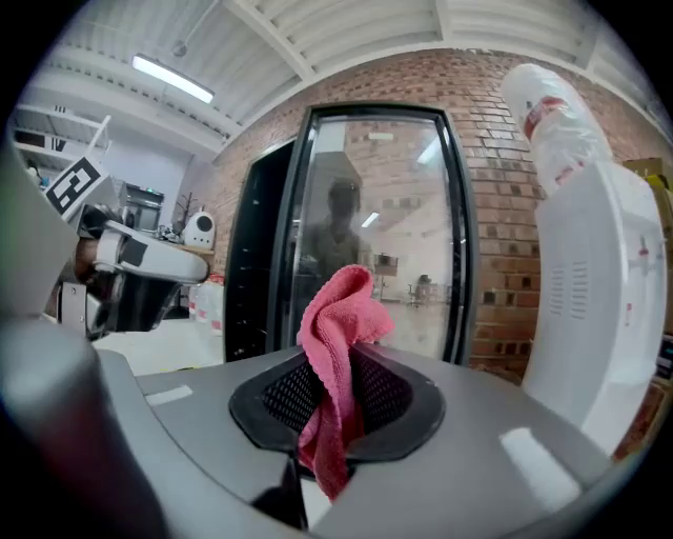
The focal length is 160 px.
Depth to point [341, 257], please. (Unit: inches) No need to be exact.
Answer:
12 in
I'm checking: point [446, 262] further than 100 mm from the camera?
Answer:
Yep
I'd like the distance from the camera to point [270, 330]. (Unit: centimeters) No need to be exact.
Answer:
28 cm
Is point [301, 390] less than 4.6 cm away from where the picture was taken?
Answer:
Nope
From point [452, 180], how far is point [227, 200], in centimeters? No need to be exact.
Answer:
194 cm
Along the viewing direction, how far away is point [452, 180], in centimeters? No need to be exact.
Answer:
26 cm
